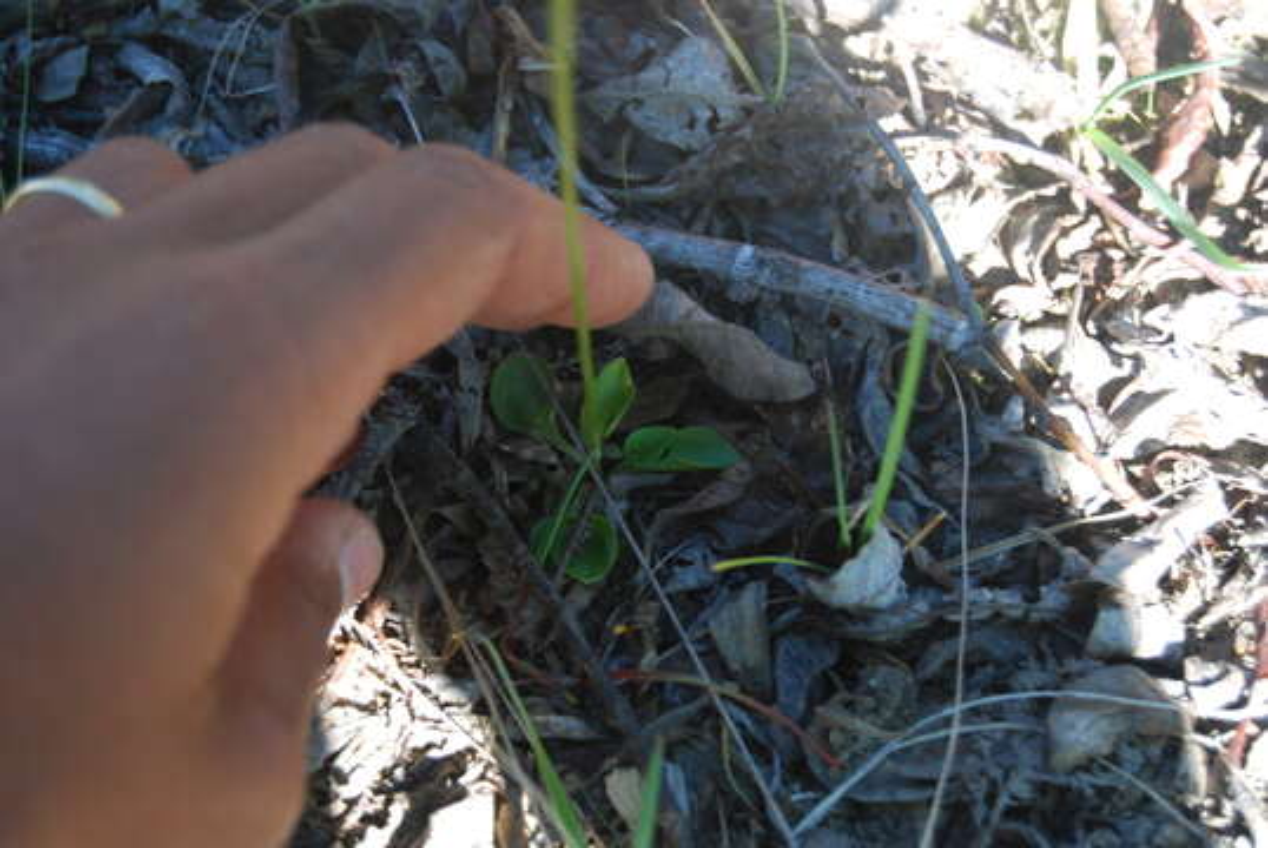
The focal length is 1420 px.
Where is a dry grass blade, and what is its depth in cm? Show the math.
Location: (962, 729)
Endpoints: (797, 823), (1174, 705)
Apparent size = √((1174 - 797)² + (823 - 705)²) = 395 px
Physical size ≈ 8.5 cm
Depth = focal length × physical size / apparent size = 1420 × 8.5 / 395 = 30.6 cm
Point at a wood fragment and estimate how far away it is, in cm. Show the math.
Location: (802, 281)
Endpoints: (618, 224), (972, 333)
Apparent size = √((972 - 618)² + (333 - 224)²) = 370 px
Physical size ≈ 9.0 cm
Depth = focal length × physical size / apparent size = 1420 × 9.0 / 370 = 34.5 cm
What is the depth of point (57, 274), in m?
0.26
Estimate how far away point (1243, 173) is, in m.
0.39
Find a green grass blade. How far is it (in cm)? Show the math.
Location: (899, 422)
Endpoints: (866, 542), (927, 307)
Apparent size = √((927 - 866)² + (542 - 307)²) = 243 px
Physical size ≈ 4.6 cm
Depth = focal length × physical size / apparent size = 1420 × 4.6 / 243 = 26.9 cm
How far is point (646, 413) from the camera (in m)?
0.34
